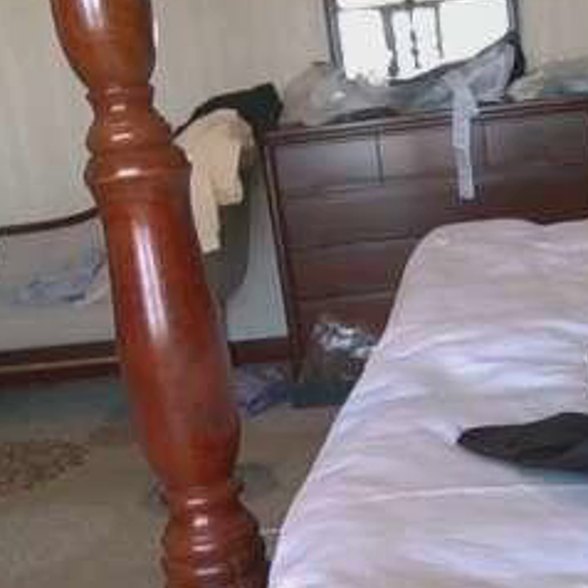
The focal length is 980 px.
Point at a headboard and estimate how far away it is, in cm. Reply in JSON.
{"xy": [137, 174], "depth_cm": 80.6}
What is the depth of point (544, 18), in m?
3.63
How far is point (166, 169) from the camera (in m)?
0.82
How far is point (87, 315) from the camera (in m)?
3.24
